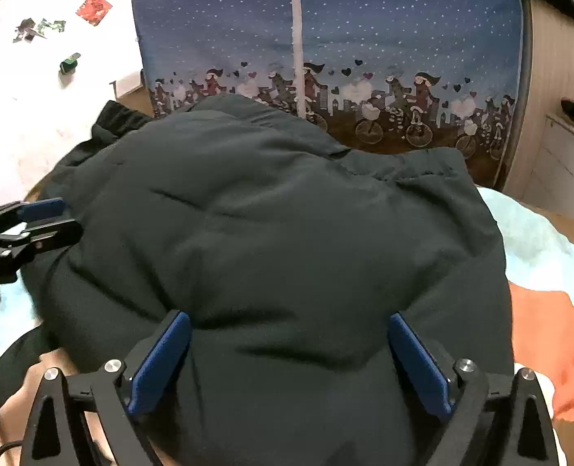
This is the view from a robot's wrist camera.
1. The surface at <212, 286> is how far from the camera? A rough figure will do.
11 centimetres
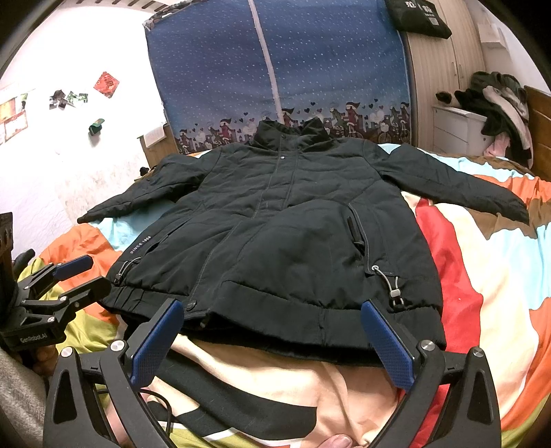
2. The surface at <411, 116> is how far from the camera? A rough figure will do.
92 centimetres
